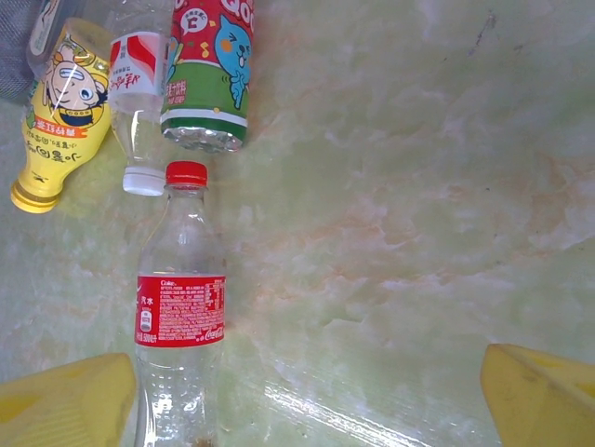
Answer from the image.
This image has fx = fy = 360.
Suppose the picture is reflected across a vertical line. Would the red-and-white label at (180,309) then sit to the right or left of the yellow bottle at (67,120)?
left
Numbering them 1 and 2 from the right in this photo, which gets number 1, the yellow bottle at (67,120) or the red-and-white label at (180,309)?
the red-and-white label
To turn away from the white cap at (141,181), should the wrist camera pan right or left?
right
